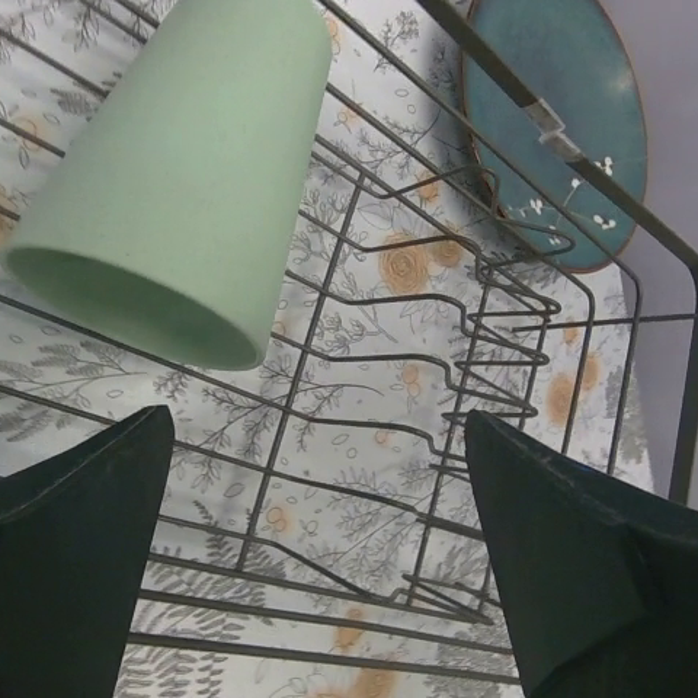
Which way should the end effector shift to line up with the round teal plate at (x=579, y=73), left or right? Right
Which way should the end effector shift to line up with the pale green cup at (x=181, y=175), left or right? Left
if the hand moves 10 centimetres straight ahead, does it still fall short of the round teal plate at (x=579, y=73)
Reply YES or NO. YES
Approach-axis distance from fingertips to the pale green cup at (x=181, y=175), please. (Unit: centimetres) 5.8 centimetres
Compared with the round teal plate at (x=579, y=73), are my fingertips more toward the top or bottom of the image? Bottom
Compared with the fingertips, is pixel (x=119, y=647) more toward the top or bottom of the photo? Bottom
